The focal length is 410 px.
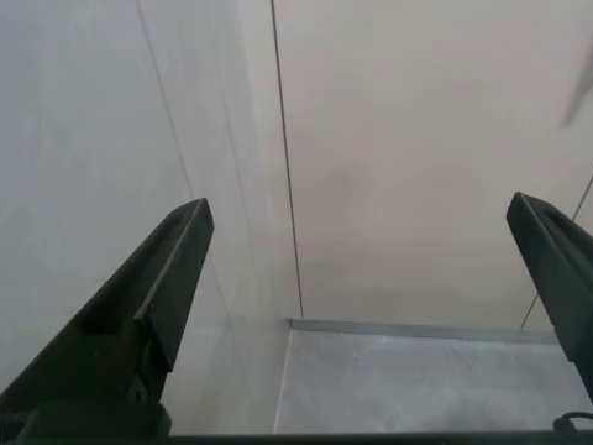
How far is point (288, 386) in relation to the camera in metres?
0.749

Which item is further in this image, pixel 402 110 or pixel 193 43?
pixel 402 110

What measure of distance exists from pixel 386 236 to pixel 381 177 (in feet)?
0.352

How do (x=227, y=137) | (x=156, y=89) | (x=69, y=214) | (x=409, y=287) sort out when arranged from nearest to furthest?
1. (x=69, y=214)
2. (x=156, y=89)
3. (x=227, y=137)
4. (x=409, y=287)

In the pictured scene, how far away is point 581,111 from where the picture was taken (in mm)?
443

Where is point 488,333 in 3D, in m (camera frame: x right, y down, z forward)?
(0.390, 0.225, 0.776)

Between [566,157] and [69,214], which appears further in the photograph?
[566,157]

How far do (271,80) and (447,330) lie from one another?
597 millimetres

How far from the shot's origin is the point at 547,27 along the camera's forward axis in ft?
1.288

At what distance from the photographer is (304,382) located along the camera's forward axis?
0.755m

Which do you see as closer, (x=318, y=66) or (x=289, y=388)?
(x=318, y=66)

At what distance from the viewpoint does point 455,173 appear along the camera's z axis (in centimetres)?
51.5

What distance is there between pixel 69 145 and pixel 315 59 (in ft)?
1.070

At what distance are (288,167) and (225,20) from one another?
208 millimetres

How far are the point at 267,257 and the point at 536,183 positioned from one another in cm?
38.6

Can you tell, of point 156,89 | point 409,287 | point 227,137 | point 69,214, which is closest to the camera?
point 69,214

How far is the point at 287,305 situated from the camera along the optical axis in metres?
0.726

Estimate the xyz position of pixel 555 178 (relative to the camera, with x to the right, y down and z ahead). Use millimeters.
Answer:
(343, -59, 501)

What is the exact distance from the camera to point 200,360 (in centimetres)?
35.1

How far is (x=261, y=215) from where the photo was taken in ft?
1.783

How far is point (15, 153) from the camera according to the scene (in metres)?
0.153

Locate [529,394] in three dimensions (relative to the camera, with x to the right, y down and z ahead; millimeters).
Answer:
(440, 327, 712)

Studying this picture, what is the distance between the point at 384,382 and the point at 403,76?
1.837 ft
